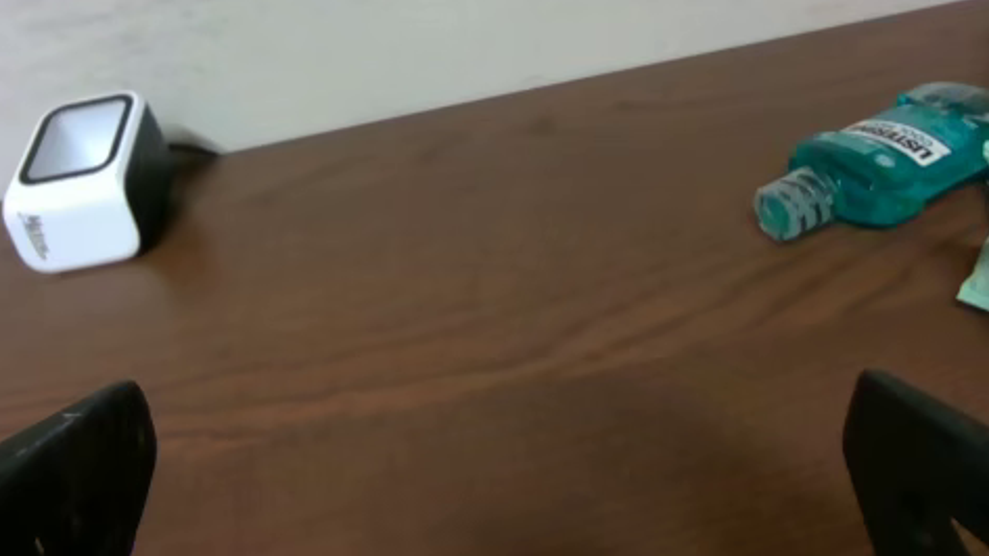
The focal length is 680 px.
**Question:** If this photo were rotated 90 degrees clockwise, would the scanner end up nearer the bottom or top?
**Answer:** top

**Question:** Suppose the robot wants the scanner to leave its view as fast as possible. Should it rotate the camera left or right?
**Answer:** right

